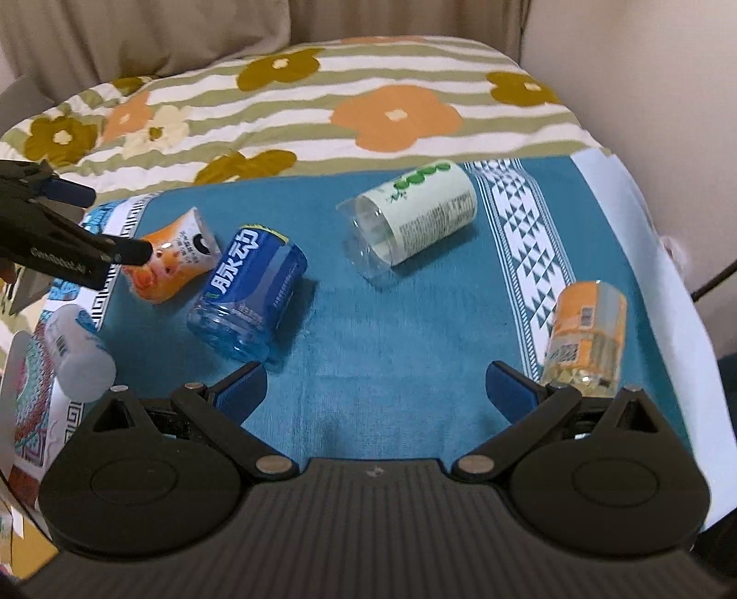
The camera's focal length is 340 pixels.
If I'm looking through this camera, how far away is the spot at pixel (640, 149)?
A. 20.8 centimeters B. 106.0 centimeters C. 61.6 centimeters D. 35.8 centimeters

C

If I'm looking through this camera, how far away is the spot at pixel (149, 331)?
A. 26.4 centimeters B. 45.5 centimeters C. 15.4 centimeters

A

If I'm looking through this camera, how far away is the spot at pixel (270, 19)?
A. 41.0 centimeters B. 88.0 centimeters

B

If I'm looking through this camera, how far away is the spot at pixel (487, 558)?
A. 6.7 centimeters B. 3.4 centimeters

B

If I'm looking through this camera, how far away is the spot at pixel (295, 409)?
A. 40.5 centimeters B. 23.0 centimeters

B

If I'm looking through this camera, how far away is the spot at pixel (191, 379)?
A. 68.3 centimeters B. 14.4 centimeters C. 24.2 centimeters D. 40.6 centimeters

C

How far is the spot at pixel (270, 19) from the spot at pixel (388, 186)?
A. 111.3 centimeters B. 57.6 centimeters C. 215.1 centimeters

A

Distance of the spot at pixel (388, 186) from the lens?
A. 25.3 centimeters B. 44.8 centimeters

A

